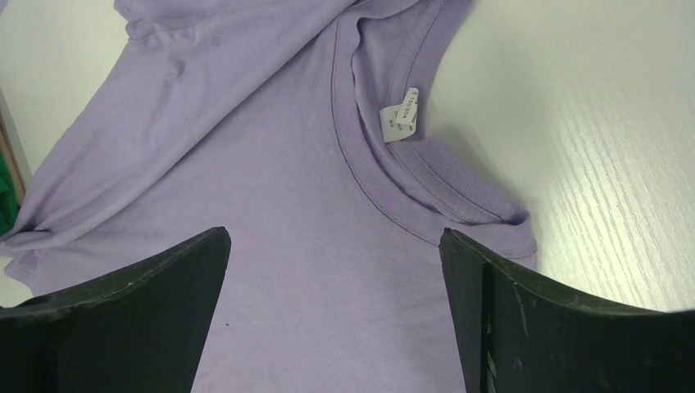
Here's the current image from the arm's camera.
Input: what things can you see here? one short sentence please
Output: there's a piece of purple cloth with small white tags on a pale surface, two black gripper fingers, and a bit of something green at the left edge.
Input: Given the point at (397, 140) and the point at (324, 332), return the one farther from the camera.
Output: point at (324, 332)
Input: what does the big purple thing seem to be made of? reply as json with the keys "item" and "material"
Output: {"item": "purple thing", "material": "fabric"}
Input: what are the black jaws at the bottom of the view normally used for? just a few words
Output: gripping and picking things up
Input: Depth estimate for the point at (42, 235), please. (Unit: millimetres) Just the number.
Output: 469
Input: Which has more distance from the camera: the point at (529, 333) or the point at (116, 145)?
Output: point at (116, 145)
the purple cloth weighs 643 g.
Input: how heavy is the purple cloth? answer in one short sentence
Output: the purple cloth weighs 643 g.
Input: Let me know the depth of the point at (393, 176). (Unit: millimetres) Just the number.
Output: 240
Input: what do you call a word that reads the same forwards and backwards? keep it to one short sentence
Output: it's called a palindrome.
